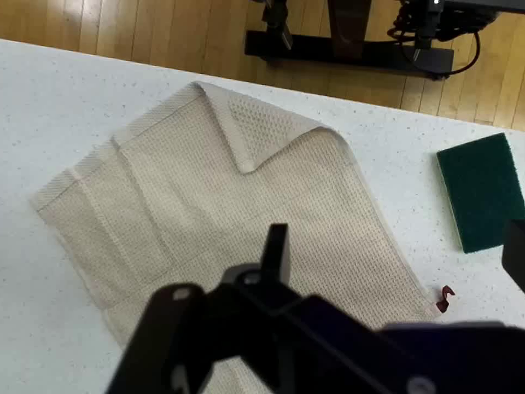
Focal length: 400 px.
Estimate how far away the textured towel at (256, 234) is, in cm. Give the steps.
Real size ≈ 33.2 cm
Endpoints: (109, 326), (359, 171)
Size in pixels = √((359 − 109)² + (326 − 171)²) = 294 px
Distance = focal length × real size / size in pixels = 400 × 33.2 / 294 = 45.2 cm
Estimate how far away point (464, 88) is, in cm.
123.0
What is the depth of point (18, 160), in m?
0.44
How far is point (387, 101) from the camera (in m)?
1.25
